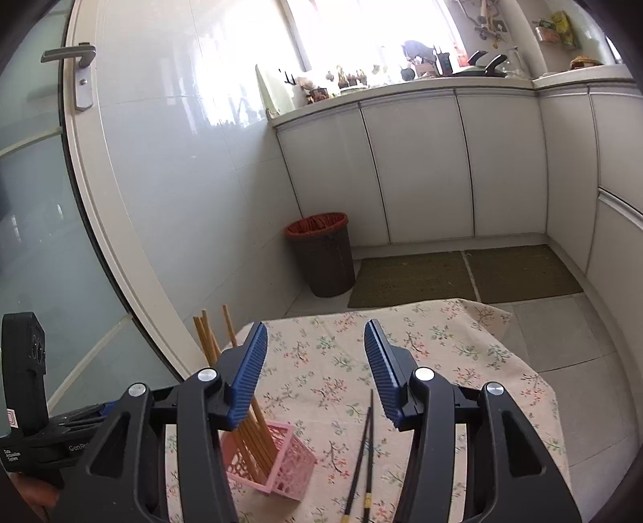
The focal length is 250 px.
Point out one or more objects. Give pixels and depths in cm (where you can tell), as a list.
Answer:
- pink openwork holder [281,460]: 17.2 cm
- red liner [323,225]
- glass door [36,240]

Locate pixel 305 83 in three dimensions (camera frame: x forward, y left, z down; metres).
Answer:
(1.263, 0.074, -1.168)

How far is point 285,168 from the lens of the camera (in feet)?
3.53

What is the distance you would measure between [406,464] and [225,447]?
0.20 metres

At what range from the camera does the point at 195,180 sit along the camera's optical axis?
0.61 metres

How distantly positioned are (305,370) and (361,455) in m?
0.18

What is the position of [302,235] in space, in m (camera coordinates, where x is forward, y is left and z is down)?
(0.893, 0.052, -0.114)

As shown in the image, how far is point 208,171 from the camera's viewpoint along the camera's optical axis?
2.170 ft

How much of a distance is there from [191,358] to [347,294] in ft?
2.27

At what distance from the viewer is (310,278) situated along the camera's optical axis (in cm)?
103.6

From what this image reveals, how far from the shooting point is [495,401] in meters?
0.05

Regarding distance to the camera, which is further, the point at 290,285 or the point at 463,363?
the point at 290,285

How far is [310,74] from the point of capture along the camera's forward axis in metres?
1.26

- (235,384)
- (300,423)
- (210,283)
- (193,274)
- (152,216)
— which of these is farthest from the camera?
(210,283)

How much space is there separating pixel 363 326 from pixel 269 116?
0.99 metres

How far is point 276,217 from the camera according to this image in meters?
1.00

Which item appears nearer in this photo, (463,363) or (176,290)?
(463,363)

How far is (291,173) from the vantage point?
3.581 feet
